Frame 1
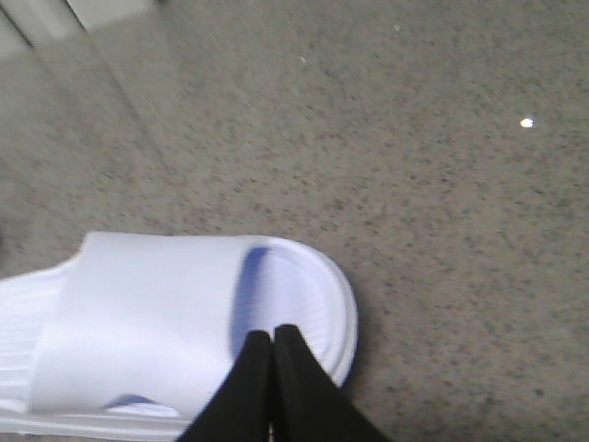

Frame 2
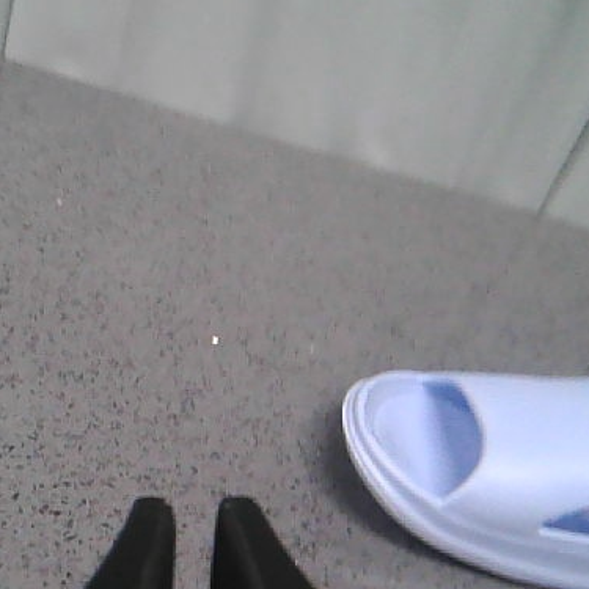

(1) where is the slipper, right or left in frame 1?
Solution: left
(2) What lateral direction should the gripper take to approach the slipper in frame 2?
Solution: right
